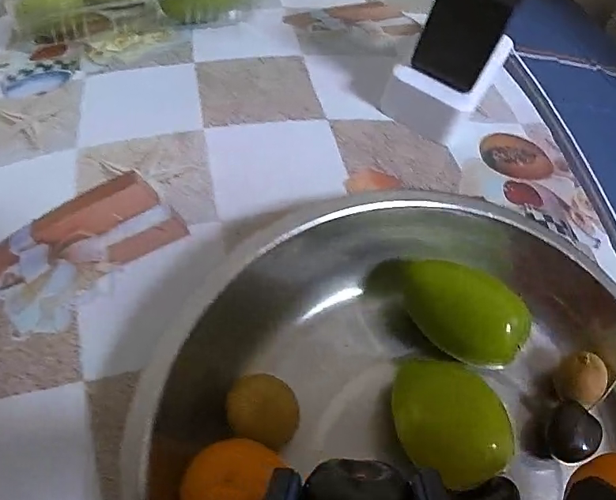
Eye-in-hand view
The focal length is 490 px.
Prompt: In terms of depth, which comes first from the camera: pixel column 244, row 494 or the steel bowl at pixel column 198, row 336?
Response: pixel column 244, row 494

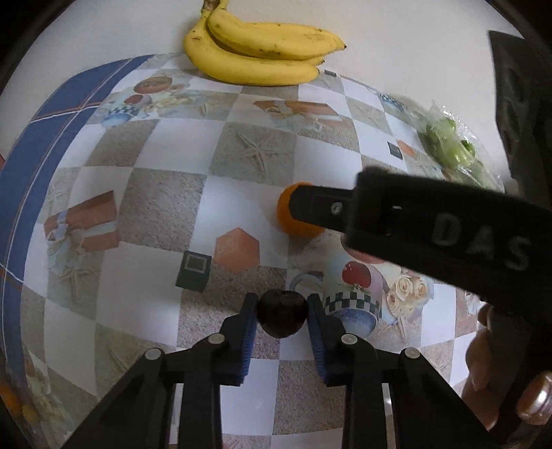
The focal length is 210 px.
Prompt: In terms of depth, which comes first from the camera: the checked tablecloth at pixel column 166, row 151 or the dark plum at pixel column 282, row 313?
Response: dark plum

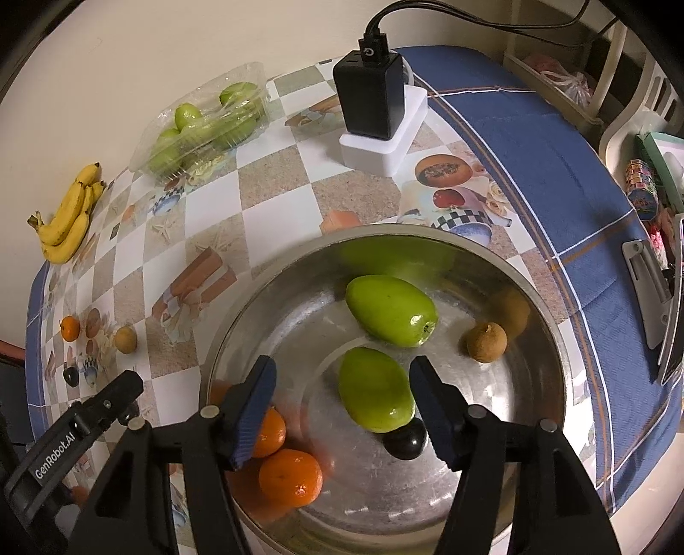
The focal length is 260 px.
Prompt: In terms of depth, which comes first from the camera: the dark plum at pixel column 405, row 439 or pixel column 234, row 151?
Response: dark plum at pixel column 405, row 439

